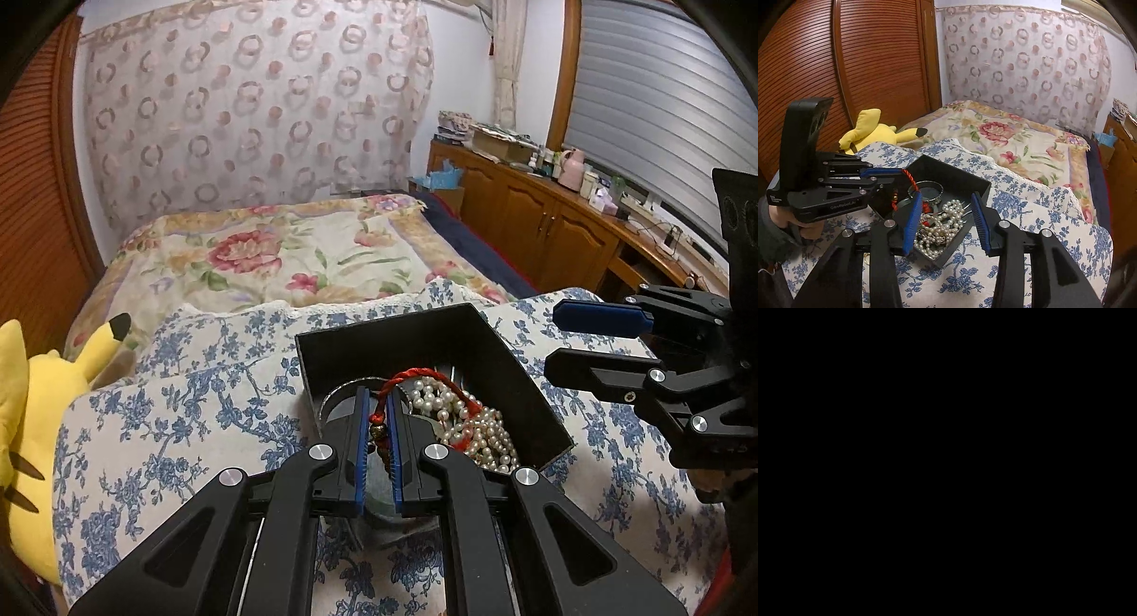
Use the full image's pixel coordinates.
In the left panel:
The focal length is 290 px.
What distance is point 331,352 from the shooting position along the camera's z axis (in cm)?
18.5

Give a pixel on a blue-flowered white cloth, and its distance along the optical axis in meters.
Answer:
(190, 417), 0.176 meters

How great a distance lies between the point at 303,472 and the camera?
0.069 metres

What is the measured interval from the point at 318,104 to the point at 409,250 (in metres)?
1.296

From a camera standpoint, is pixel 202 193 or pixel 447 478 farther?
pixel 202 193

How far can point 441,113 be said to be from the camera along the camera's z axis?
1722mm

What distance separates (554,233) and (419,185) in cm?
92.4

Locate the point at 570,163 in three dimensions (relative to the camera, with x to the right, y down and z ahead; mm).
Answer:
(1037, -859, 1154)

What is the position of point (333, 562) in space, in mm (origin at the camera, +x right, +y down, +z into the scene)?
(-25, 136, 122)

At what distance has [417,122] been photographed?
66.53 inches

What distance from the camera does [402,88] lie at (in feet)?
4.852

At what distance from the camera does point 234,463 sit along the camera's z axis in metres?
0.159

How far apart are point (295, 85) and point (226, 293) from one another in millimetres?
1468

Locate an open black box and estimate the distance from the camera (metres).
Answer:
[426,342], 0.211 metres

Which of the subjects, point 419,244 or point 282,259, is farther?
point 419,244

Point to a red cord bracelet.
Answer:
[420, 372]

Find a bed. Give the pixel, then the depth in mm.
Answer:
(285, 257), 862 mm

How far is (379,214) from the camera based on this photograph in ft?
3.757

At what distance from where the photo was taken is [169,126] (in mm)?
1086

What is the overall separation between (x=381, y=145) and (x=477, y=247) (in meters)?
1.226
